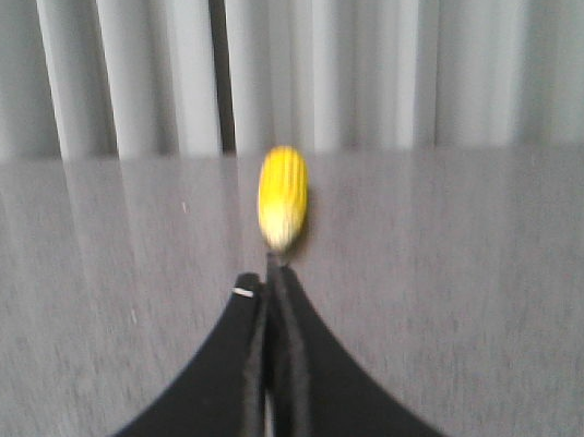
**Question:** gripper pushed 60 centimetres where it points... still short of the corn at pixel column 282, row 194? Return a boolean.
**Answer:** false

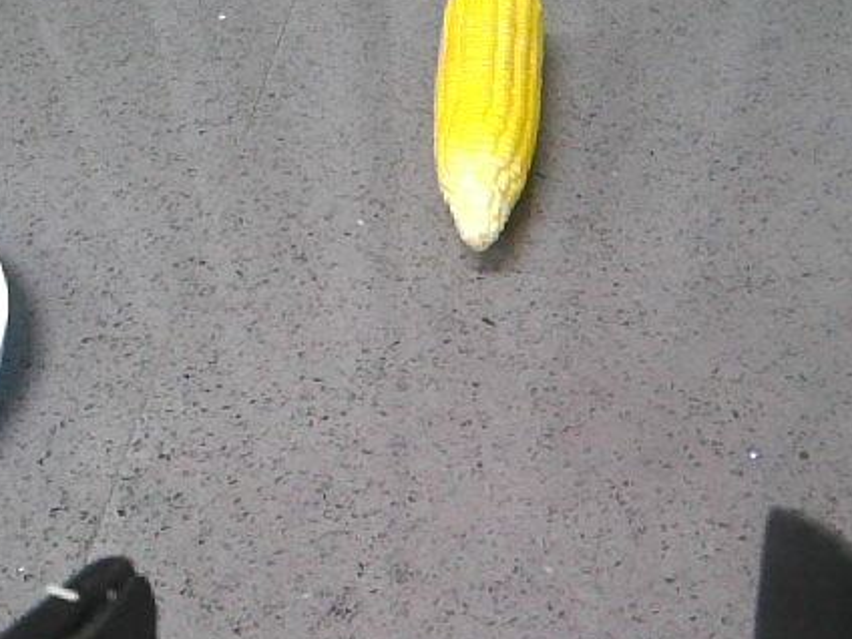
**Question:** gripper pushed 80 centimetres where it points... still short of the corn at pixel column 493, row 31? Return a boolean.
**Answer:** false

